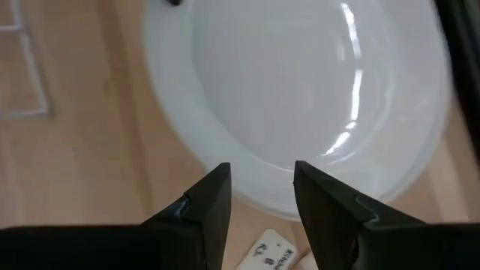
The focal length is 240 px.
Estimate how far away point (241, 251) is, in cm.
20.5
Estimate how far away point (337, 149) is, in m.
0.213
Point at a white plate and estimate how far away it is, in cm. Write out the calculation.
Position in the image: (307, 79)
Endpoints: (163, 109), (447, 109)
Span in pixels = 447 - 163 = 284 px
Real span ~ 25.9 cm
Distance = focal length * real span / span in pixels = 240 * 25.9 / 284 = 21.9 cm
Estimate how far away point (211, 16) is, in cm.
20.4
